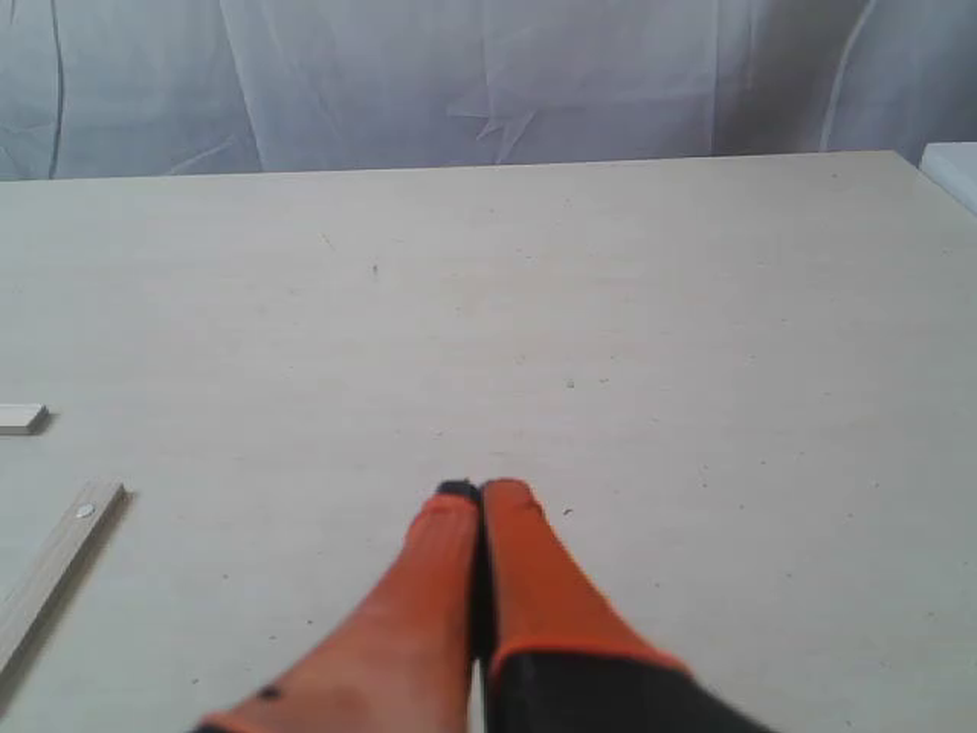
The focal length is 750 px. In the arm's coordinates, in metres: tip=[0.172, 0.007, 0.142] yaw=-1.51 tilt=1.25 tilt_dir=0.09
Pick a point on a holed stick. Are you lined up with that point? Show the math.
Holed stick: pixel (55, 567)
Spot straight below the gripper: below the image
Gap right in the image ≈ -0.195 m
Gap up in the image ≈ 0.118 m
Image right, in the arm's axes = (cos(yaw), sin(yaw)) = (cos(-1.51), sin(-1.51)) = (0.061, -0.998)
Image up, in the arm's axes = (-sin(yaw), cos(yaw)) = (0.998, 0.061)
Move = gap right * image right + gap up * image up = -0.195 * (0.061, -0.998) + 0.118 * (0.998, 0.061) = (0.106, 0.202) m
Target = tip + move = (0.172, 0.007) + (0.106, 0.202) = (0.278, 0.209) m
Length of the move = sqrt(0.106^2 + 0.202^2) = 0.228 m
Lined up (within 0.02 m)? 0.228 >= 0.02, so no
